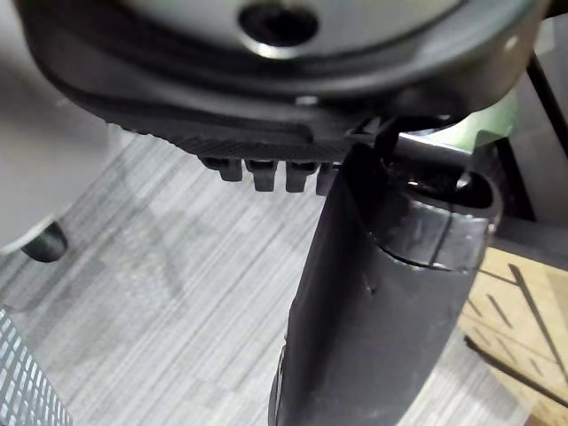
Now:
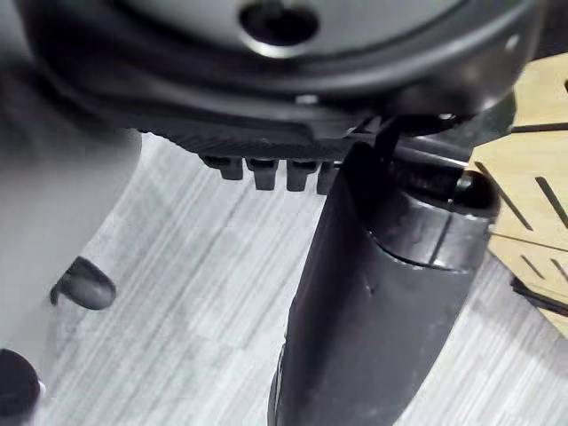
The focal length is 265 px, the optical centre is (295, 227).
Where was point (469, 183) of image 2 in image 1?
on the gripper
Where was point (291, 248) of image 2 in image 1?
[289, 306]
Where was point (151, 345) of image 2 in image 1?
[155, 386]
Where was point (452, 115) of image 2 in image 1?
on the gripper
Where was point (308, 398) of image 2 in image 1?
on the gripper
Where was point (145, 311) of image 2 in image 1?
[157, 356]
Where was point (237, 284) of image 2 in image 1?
[239, 334]
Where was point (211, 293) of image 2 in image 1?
[216, 342]
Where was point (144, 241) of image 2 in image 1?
[167, 296]
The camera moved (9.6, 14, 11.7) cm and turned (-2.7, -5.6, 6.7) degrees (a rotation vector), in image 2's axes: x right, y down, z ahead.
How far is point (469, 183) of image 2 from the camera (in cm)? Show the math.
In image 1: it moves with the camera, so can't triangulate
Depth: about 5.5 cm
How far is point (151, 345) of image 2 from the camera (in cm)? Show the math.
In image 1: (155, 386)
Lens distortion: small
Without the rotation = (155, 386) rotated by (2.7, 5.6, -6.7) degrees = (207, 376)
Disparity in x = 207 - 151 = 56 px
Pixels from centre = 207 - 295 = -88 px
Depth = (focal length * move right - pixels from centre * move ahead) / disparity = (265 * 9.6 - (-88) * 11.7) / 56 = (2544 - (-1029.6)) / 56 = 3573.6 / 56 = 63.8 cm
